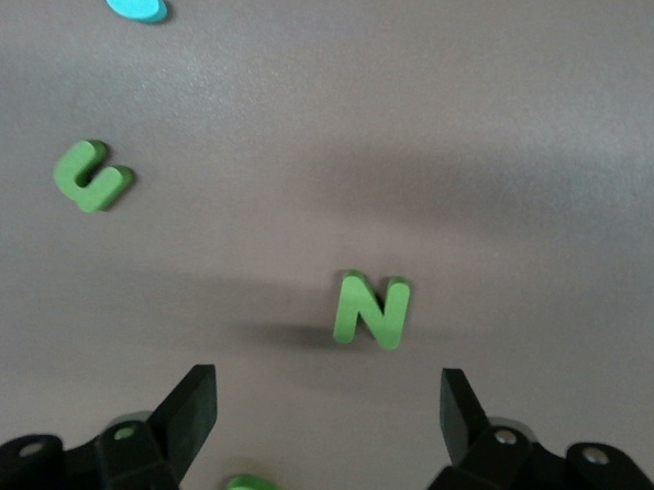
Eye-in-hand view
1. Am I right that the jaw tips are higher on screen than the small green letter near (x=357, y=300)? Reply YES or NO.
NO
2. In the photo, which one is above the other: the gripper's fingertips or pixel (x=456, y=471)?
the gripper's fingertips
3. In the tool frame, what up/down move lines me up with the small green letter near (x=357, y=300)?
up by 0.031 meters
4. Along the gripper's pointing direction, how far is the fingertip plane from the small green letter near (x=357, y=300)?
0.020 meters
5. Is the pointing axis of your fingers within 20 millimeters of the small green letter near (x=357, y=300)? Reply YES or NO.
NO
